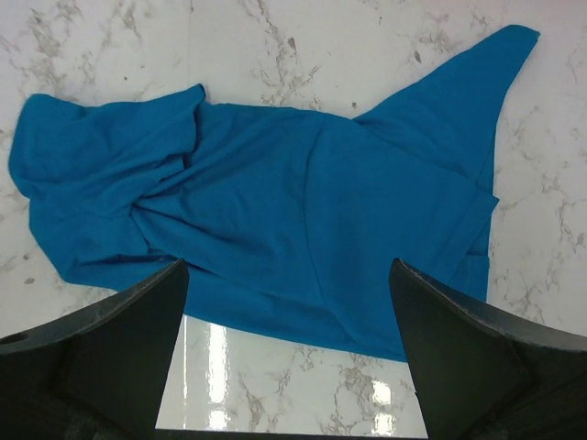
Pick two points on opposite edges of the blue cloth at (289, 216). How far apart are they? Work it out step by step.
Physical size ≈ 43.5 cm
Edges: (45, 252), (491, 187)
Size in pixels = √((491 - 45)² + (252 - 187)²) = 451 px
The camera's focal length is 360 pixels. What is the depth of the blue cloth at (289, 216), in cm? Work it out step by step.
Distance from the camera = focal length × physical size / size in pixels = 360 × 43.5 / 451 = 34.7 cm
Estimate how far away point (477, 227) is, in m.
0.321
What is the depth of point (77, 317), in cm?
8.9
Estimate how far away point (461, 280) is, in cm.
31.7
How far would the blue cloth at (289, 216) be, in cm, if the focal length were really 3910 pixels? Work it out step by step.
Distance from the camera = focal length × physical size / size in pixels = 3910 × 43.5 / 451 = 377.1 cm
